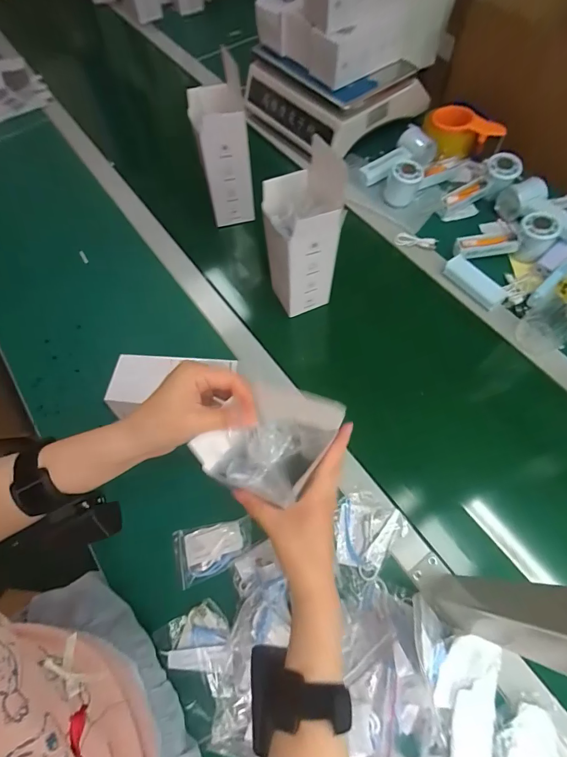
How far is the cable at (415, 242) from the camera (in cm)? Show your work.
Opposite edges: (394, 239), (436, 243)
Real size ≈ 7.5 cm
Size in pixels = √((436 − 394)² + (243 − 239)²) = 42 px
Focal length ≈ 380 px
Distance = focal length × real size / size in pixels = 380 × 7.5 / 42 = 67.9 cm
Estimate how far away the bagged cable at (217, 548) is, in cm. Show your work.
Opposite edges: (175, 560), (251, 542)
Real size ≈ 9.6 cm
Size in pixels = √((251 − 175)² + (560 − 542)²) = 78 px
Distance = focal length × real size / size in pixels = 380 × 9.6 / 78 = 46.8 cm
